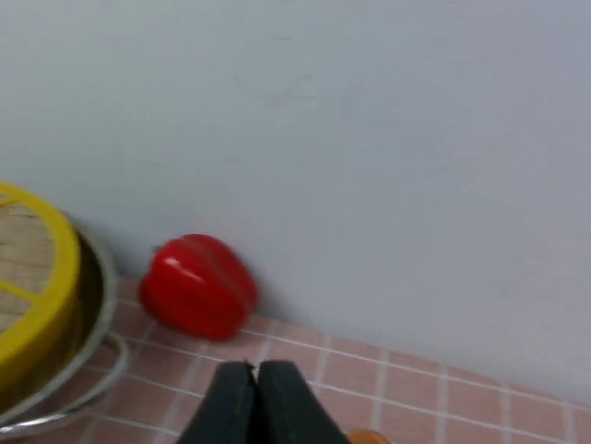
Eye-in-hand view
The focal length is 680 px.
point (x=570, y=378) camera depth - 53.4 centimeters.
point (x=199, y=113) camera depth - 48.8 centimeters.
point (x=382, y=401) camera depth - 49.8 centimeters.
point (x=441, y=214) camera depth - 48.5 centimeters.
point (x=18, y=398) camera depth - 38.2 centimeters.
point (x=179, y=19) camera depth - 45.4 centimeters.
